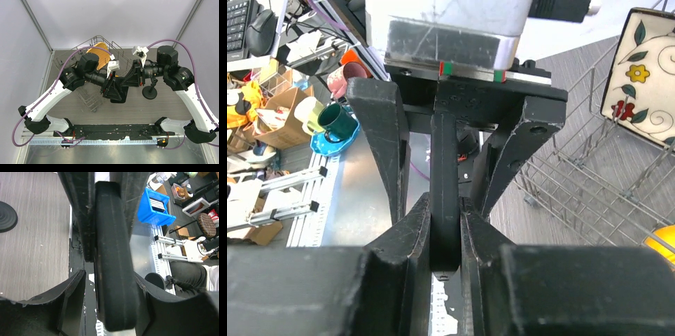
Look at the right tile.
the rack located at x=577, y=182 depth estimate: 21.3 inches
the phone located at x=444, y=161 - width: 0.5 inches
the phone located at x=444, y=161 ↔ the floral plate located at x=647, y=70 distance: 18.0 inches
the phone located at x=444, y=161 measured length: 2.9 inches
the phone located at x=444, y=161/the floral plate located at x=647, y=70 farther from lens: the floral plate
